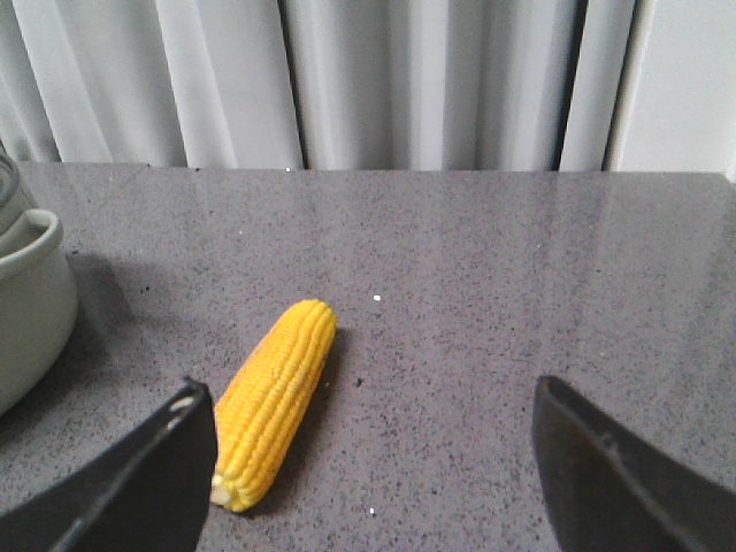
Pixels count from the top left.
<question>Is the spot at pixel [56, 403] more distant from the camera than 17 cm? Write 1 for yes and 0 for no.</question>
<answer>1</answer>
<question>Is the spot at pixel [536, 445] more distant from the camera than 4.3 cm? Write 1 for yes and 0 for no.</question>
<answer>1</answer>
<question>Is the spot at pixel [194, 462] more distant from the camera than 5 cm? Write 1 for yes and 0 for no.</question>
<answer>1</answer>
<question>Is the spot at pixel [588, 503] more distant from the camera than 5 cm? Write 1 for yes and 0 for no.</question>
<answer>1</answer>
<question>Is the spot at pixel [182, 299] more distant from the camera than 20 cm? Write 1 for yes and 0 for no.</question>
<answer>1</answer>
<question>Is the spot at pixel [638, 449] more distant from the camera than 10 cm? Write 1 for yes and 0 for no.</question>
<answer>0</answer>
